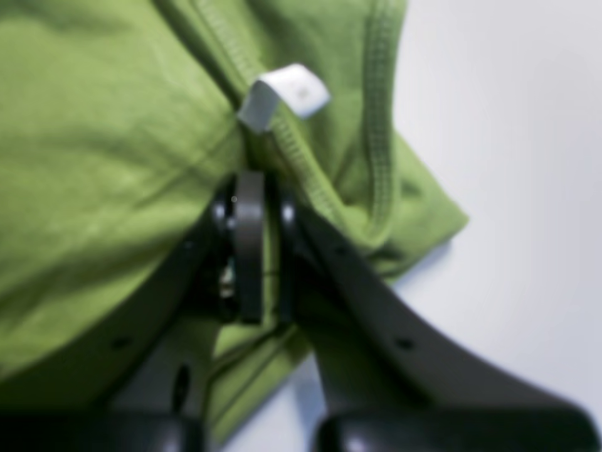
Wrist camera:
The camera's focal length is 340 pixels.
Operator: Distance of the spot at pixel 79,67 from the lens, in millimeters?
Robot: 99 millimeters
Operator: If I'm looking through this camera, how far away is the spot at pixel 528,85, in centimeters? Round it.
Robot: 14 centimeters
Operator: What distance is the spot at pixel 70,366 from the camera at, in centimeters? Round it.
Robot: 5 centimeters
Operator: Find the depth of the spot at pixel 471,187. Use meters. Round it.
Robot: 0.13 meters
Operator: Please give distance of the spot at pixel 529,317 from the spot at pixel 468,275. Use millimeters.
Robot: 26 millimeters
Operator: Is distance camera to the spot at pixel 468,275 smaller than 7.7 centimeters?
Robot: no
